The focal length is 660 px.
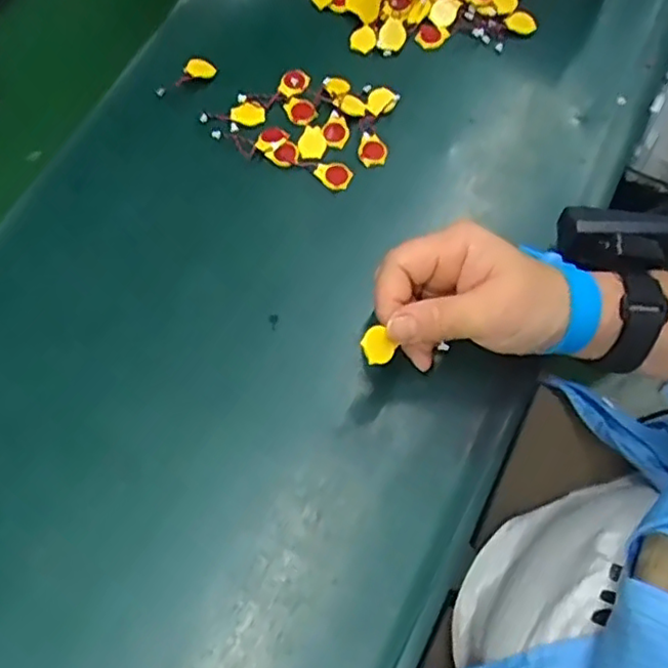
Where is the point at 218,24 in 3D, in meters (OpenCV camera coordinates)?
(-0.089, -0.239, 0.509)

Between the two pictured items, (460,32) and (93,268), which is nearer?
(93,268)

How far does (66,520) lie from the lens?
0.361m

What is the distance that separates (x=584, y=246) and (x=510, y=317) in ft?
0.263

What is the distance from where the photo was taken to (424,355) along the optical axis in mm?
391

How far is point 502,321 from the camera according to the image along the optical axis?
1.133ft

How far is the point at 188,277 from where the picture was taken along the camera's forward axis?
428mm

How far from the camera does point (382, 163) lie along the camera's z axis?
0.465 metres

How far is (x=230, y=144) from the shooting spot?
1.524 ft

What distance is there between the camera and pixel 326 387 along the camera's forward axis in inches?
15.66

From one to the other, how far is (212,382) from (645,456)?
316mm

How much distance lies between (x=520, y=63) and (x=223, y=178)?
0.245 metres

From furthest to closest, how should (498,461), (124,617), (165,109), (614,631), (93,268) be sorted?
1. (165,109)
2. (93,268)
3. (498,461)
4. (124,617)
5. (614,631)

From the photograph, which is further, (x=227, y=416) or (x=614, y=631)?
(x=227, y=416)

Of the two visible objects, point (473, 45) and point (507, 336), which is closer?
point (507, 336)

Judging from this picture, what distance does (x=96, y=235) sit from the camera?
43.9 cm

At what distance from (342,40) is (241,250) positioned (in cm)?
19.9

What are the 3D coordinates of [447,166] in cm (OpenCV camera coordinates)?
(8.1, -12.0, 47.1)

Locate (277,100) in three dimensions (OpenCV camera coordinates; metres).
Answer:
(-0.042, -0.173, 0.490)

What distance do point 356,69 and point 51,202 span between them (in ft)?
0.792

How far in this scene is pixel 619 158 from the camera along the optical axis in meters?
0.490

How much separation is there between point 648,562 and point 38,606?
1.022 ft

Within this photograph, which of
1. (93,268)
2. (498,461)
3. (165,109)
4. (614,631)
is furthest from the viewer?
(165,109)
